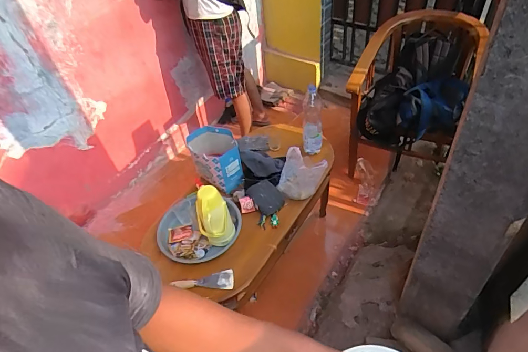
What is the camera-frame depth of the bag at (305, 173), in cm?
136.9
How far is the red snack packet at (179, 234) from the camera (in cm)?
123.9
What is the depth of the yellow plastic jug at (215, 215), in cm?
113.4
